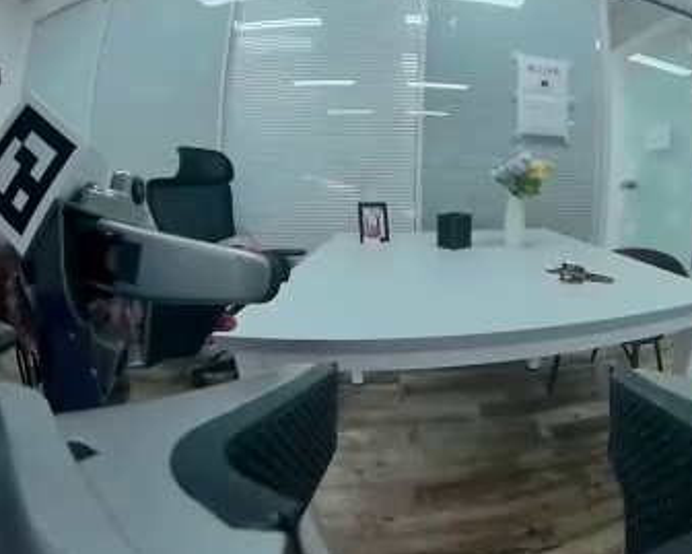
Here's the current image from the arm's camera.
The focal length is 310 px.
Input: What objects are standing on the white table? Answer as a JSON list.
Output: ["picture frame", "black box", "white vase with flowers"]
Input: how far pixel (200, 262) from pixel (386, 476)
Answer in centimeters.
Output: 115.1 cm
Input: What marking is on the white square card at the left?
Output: a black square fiducial-style pattern
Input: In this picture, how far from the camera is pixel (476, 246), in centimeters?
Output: 101.4 cm
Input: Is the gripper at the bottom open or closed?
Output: open
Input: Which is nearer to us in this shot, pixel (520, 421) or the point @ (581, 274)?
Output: The point @ (581, 274)
